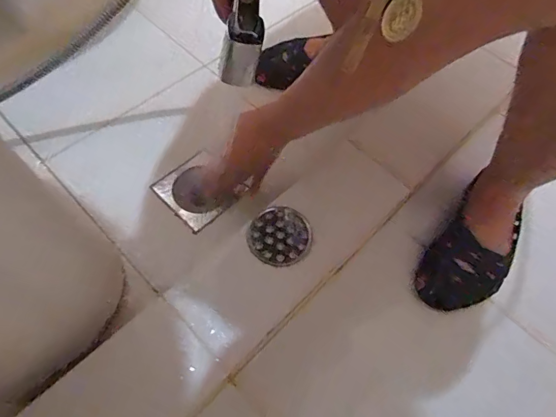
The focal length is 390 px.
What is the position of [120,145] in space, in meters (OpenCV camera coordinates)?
(-0.235, -0.095, 0.587)

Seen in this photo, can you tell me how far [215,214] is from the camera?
53.7 centimetres

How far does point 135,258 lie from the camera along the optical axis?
19.79 inches

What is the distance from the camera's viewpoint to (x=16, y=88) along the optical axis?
0.50 m

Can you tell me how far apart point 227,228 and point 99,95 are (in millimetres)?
372

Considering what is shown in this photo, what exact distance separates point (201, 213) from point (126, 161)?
0.462 feet

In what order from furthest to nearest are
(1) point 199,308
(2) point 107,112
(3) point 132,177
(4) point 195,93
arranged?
(2) point 107,112, (4) point 195,93, (3) point 132,177, (1) point 199,308

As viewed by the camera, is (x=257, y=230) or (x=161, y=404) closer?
(x=257, y=230)

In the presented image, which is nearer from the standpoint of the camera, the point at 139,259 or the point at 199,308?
the point at 199,308

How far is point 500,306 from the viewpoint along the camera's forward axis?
1.657 ft

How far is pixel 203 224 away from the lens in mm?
531

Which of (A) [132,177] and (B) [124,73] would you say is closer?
(A) [132,177]

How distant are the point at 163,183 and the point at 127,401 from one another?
0.35 m

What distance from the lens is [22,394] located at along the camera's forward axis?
39.9 cm

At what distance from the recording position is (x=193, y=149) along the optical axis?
0.59 metres

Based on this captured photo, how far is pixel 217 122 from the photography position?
1.982 ft

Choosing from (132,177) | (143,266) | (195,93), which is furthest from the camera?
(195,93)

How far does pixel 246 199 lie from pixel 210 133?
0.13m

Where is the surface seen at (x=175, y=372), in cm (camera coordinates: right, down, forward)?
(-16.6, 26.4, 63.2)

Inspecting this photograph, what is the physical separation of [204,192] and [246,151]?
3.39 inches

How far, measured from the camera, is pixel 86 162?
1.853 feet

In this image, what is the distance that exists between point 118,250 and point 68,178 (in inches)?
5.28

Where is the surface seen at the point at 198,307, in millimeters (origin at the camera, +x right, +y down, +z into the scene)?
(-83, 103, 411)
